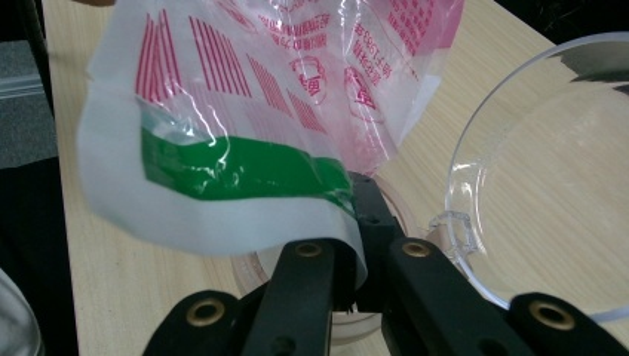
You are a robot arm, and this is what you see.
Estimate depth: pixel column 617, row 187. (Unit: centimetres) Return JSON.
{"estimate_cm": 30.1}

Estimate depth: pixel column 604, row 224. (Unit: centimetres) Return JSON.
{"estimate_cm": 27.3}

Estimate depth: pixel column 551, row 236. (Unit: centimetres) Return JSON.
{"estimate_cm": 25.8}

Estimate depth: pixel column 491, row 200. (Unit: centimetres) Return JSON.
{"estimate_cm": 27.1}

